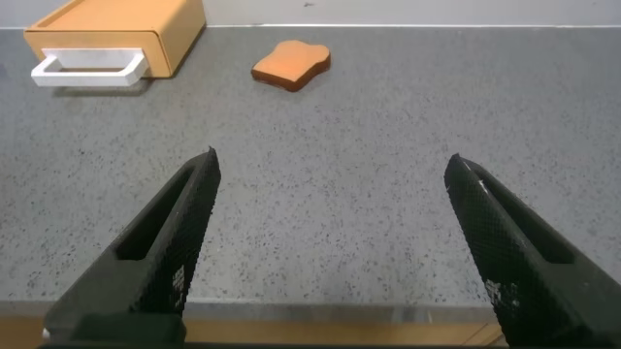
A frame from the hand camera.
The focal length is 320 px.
Which is further off, the point at (42, 241) or the point at (164, 287)? The point at (42, 241)
Is it more than 22 cm from the camera to the point at (572, 106)? Yes
Work out how far the point at (422, 176) is from the camera's viewpoint. I need it in centimetres. Roughly 34.4 cm
In this picture, how far from the camera is the point at (511, 35)? I need it in centimetres. Roughly 59.1 cm
Is the camera more than 60 cm away from the point at (454, 143)? No
What's the camera's distance to the point at (458, 135)? I need it in centimetres. Roughly 39.3 cm
